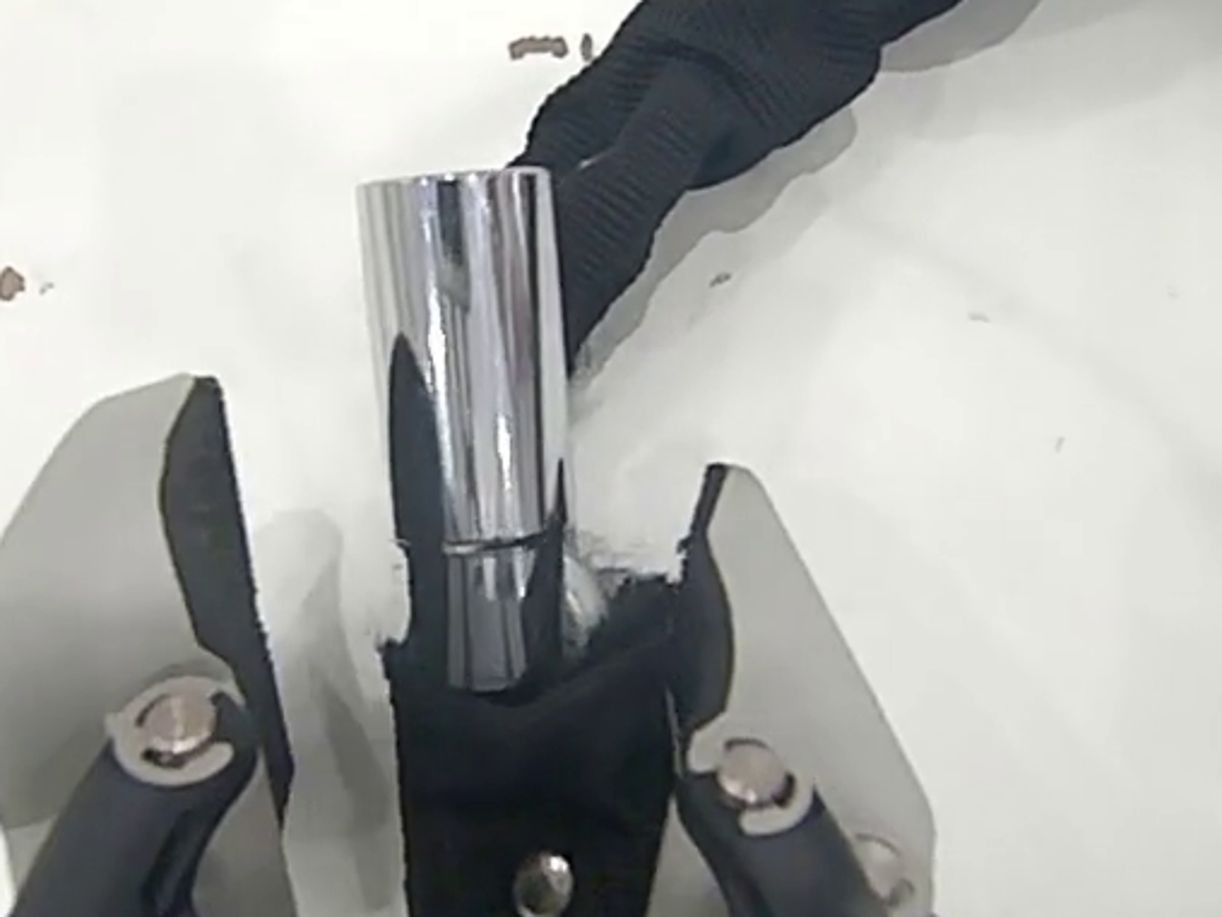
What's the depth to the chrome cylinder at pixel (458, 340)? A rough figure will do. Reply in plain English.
The z-distance from the camera to the chrome cylinder at pixel (458, 340) is 11 centimetres.
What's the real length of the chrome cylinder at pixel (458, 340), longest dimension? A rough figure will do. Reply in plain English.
Physically, the chrome cylinder at pixel (458, 340) is about 5 centimetres in length.
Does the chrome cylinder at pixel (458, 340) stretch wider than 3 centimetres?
No
